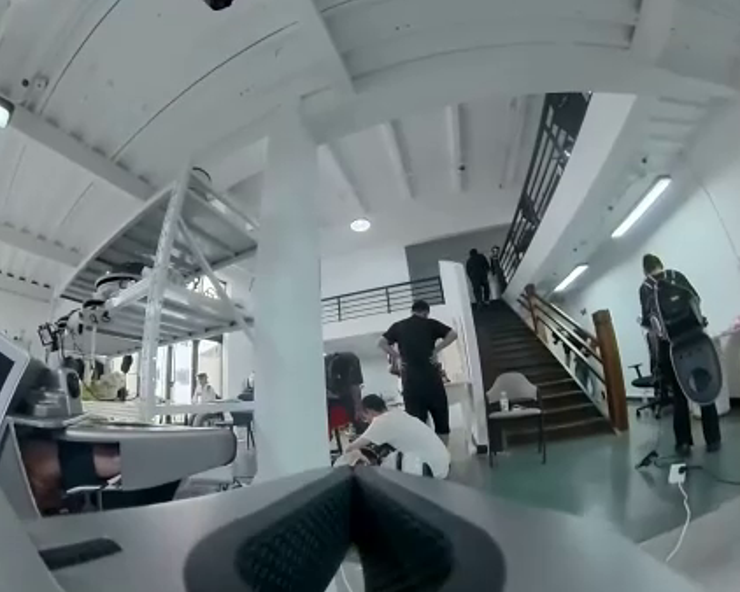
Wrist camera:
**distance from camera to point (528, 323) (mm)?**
4235 mm

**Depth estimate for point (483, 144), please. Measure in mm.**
4995 mm

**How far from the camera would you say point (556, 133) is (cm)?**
249.2 cm

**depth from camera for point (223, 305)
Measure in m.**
0.986 m

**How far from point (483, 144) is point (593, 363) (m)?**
4.642 m

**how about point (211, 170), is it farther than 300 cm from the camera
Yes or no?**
no

